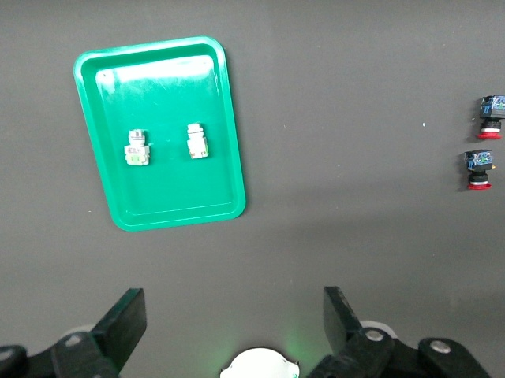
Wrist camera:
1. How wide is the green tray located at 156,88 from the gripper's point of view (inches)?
Roughly 10.4 inches.
